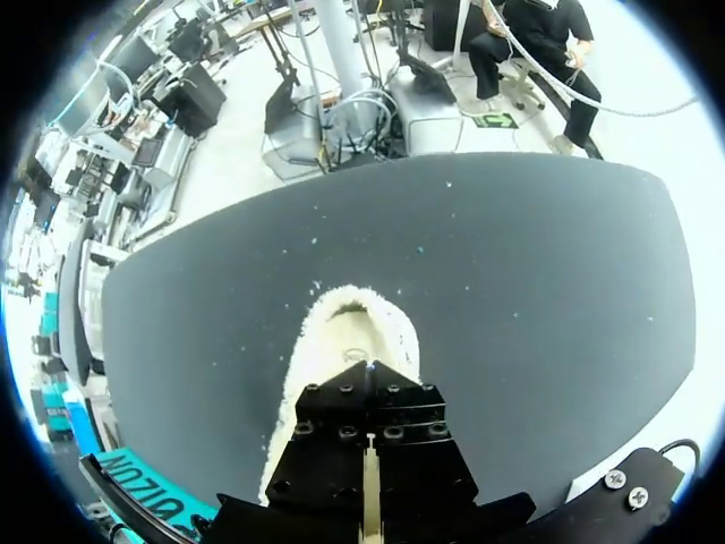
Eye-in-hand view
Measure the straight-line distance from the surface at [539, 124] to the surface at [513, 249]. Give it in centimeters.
160.6 centimeters
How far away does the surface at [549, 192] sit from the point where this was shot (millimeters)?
173 millimeters
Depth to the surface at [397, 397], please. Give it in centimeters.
7.8 centimeters
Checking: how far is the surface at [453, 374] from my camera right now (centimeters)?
16.1 centimeters
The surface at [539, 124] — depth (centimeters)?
99.8 centimeters
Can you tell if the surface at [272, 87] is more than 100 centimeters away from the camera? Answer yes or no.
Yes
